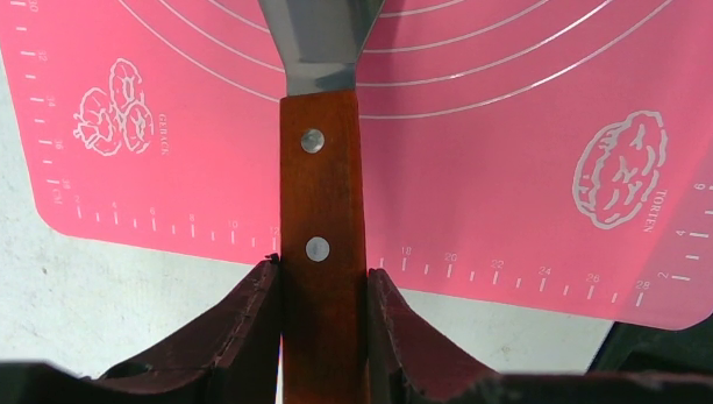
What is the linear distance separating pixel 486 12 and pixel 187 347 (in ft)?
0.475

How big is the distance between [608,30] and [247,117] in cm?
13.3

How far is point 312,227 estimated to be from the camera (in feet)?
0.454

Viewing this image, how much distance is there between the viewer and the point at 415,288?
0.221 meters

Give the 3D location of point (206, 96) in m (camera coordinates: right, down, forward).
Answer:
(-0.060, -0.042, 0.201)

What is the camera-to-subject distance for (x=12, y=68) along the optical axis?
0.209 meters

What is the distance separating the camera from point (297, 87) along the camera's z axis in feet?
0.499

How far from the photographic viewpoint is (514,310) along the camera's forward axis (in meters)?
0.218

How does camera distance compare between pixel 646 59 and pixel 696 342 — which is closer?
pixel 646 59

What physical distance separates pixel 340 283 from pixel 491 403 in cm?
10.5

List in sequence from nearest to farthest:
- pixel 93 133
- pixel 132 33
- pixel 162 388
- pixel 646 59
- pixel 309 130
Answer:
pixel 162 388, pixel 309 130, pixel 646 59, pixel 132 33, pixel 93 133

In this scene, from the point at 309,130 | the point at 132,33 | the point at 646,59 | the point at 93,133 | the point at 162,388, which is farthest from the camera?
the point at 93,133

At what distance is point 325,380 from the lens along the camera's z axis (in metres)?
0.132

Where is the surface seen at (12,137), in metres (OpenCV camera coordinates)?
(-0.157, -0.029, 0.224)

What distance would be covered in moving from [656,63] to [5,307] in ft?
1.076

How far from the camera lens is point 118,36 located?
0.644 feet

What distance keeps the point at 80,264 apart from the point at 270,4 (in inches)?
6.83

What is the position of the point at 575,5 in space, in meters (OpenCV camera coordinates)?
(0.071, -0.064, 0.167)

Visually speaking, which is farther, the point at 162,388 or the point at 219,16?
the point at 219,16

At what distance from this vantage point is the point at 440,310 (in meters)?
0.224

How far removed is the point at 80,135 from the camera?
0.713 ft

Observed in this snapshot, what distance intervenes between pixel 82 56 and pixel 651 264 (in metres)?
0.242
